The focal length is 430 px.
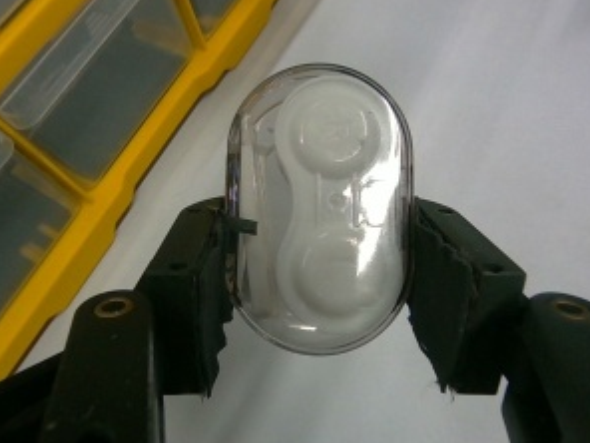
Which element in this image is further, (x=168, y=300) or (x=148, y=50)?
(x=148, y=50)

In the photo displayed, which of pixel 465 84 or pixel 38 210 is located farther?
pixel 465 84

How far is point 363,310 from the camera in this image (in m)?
0.080

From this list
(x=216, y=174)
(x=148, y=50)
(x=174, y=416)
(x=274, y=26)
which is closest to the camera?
(x=174, y=416)

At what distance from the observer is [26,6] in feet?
0.550

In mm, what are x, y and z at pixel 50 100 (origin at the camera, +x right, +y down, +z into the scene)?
(-105, -52, 180)

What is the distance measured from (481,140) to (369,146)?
0.655ft

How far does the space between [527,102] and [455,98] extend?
4.1 centimetres

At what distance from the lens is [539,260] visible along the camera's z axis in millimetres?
226

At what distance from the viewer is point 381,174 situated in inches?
3.33

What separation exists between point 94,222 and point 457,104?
0.740 feet

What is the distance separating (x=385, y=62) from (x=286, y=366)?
20.1 centimetres

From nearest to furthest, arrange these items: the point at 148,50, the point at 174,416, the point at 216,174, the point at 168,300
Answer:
the point at 168,300, the point at 174,416, the point at 148,50, the point at 216,174

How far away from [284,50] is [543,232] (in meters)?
0.199

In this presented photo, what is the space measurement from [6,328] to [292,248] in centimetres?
20.4

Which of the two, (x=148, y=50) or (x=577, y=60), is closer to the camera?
(x=148, y=50)

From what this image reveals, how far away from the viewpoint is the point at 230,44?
283 mm

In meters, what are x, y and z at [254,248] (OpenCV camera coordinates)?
(-0.008, 0.005, 0.084)

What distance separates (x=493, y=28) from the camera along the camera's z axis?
290mm

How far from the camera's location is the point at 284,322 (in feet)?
0.266

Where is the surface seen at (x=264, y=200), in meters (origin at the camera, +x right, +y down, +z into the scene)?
(-0.006, -0.004, 0.084)

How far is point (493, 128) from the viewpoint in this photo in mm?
260

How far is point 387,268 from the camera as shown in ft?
0.270
